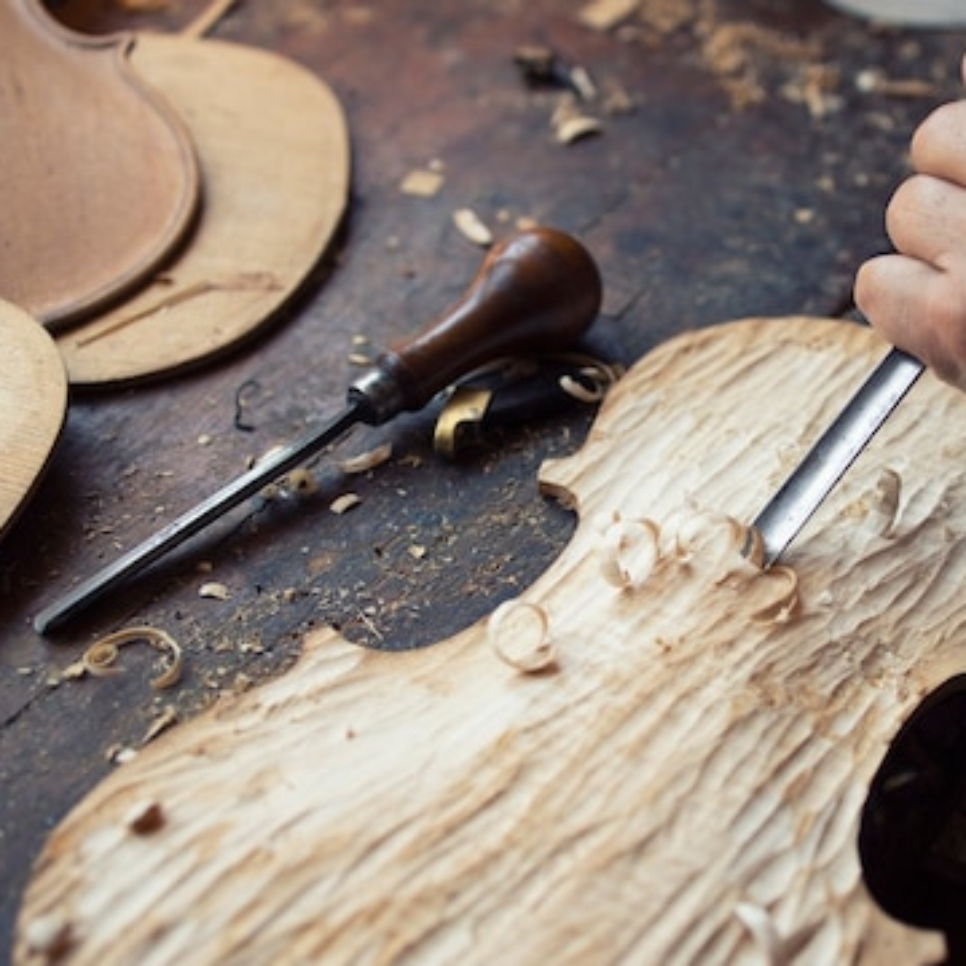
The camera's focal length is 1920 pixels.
Which object lies further away from the lens, point x=154, y=253 or point x=124, y=637?
A) point x=124, y=637 B) point x=154, y=253
B)
Depth to the chisel at x=403, y=379, please.
A) 32.5 centimetres B) 58.9 centimetres C) 18.0 centimetres D) 106.7 centimetres
B)
Please tell me the depth of point x=712, y=390 as seen from the camera.
A) 116.7 centimetres B) 30.5 centimetres C) 59.6 centimetres
C)
Estimate how far from the lens the curled wood shaving at x=116, y=642 is.
A) 16.5 centimetres B) 54.1 centimetres C) 29.9 centimetres
B)
What's the depth to point x=283, y=326?
A) 64.8 centimetres B) 29.6 centimetres
A)
